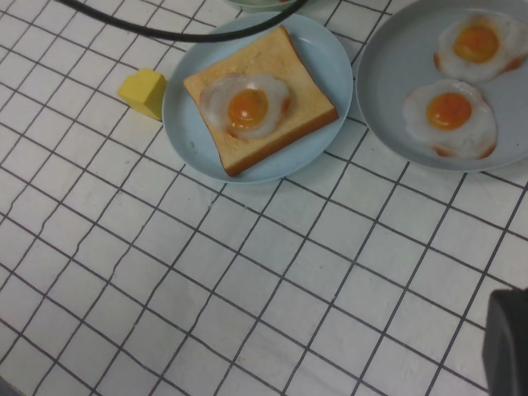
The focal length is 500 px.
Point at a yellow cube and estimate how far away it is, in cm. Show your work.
Pixel: (142, 91)
Opposite edges: (137, 111), (153, 70)
Span in the image = sqrt((153 - 137)^2 + (111 - 70)^2) = 44 px
Physical span: about 4.3 cm
Depth = focal length * physical span / span in the image = 500 * 4.3 / 44 = 48.9 cm
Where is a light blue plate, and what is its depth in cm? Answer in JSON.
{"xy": [318, 45], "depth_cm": 49.7}
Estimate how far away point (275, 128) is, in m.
0.458
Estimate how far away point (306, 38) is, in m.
0.502
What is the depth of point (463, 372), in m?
0.373
